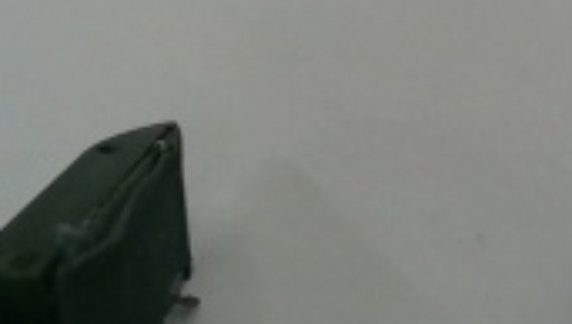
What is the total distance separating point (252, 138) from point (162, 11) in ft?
0.10

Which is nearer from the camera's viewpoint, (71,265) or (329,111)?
(71,265)

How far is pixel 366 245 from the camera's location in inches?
4.25

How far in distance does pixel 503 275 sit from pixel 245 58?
56mm

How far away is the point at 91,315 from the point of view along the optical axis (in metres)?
0.07

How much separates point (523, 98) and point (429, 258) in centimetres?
3.2

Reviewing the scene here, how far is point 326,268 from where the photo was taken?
0.11m

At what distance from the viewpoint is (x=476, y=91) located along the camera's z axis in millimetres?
116

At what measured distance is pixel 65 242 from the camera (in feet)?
0.21

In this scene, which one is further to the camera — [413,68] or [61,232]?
[413,68]

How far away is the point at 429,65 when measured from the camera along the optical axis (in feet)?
0.39

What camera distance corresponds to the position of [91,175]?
0.08 meters

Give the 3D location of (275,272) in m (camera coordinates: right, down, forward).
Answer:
(-0.001, 0.016, 0.108)

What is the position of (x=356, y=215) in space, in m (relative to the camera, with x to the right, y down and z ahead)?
(0.011, 0.008, 0.110)

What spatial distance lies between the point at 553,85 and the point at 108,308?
8.0cm

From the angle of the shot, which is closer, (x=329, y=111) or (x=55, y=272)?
(x=55, y=272)

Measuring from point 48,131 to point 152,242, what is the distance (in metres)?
0.05

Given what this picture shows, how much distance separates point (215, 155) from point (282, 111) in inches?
0.50

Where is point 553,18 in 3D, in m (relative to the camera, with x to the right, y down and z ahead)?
(0.047, -0.025, 0.121)

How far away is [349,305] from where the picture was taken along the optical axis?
10.4 cm

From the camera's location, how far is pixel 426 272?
0.10m
